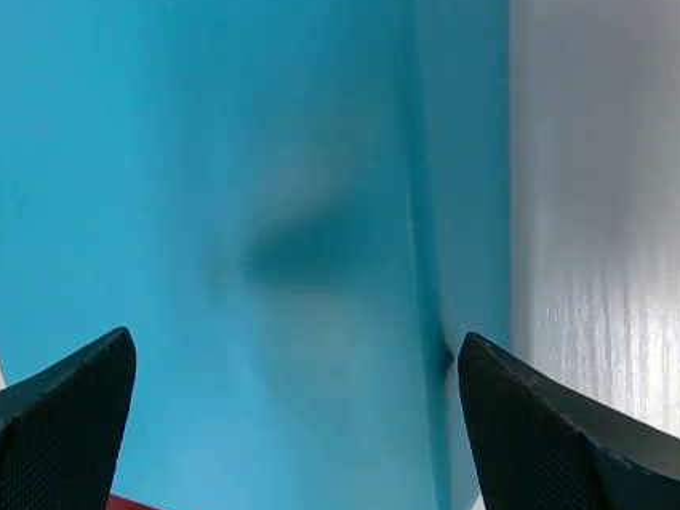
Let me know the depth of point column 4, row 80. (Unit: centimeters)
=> Somewhere near 18.3 cm.
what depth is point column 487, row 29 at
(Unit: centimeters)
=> Close to 15.9 cm.
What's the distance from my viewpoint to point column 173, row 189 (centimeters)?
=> The camera is 16.2 cm from point column 173, row 189.
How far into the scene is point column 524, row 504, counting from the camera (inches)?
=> Around 4.2 in.
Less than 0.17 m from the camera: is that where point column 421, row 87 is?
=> Yes
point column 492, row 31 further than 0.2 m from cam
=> No
